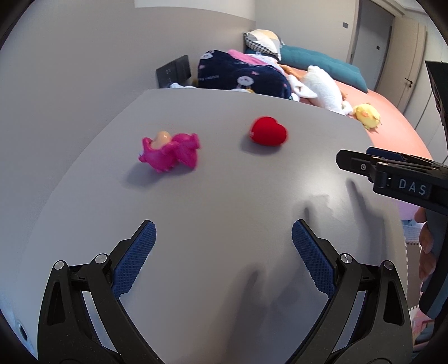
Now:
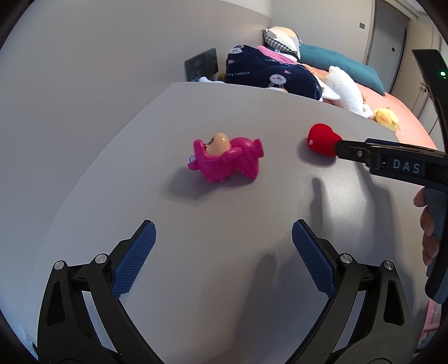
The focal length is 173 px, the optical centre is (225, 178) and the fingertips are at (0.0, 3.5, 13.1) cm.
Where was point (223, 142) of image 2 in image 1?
[164, 138]
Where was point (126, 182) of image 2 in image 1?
[96, 176]
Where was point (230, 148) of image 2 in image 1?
[169, 142]
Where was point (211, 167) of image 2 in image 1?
[158, 159]
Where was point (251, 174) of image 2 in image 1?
[190, 164]
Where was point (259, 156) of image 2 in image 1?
[195, 147]
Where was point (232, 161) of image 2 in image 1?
[171, 153]
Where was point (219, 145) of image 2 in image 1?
[160, 141]
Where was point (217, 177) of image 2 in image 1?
[162, 167]
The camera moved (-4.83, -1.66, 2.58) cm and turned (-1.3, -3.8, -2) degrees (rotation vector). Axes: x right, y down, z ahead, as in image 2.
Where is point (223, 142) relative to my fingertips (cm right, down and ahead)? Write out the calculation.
In image 1: (164, 138)
Lens distortion: too large to triangulate
Depth by eye ≈ 14.4 cm
Right of the camera = (x − centre x) × depth / focal length = (223 − 225) × 14.4 / 173 = -0.2 cm
Down from the camera = (y − centre y) × depth / focal length = (142 − 178) × 14.4 / 173 = -3.0 cm
Offset = (right, down, depth) − fingertips = (-0.2, -3.0, 14.4) − (0.0, 3.5, 13.1) = (-0.2, -6.5, 1.3) cm
Between the fingers? no
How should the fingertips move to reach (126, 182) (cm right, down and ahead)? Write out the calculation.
In image 1: (96, 176)
Lens distortion: too large to triangulate
Depth by eye ≈ 16.8 cm
Right of the camera ≈ -10.8 cm
Down from the camera ≈ 0.5 cm
Offset = (right, down, depth) − fingertips = (-10.8, 0.5, 16.8) − (0.0, 3.5, 13.1) = (-10.8, -3.0, 3.7) cm
Between the fingers? no
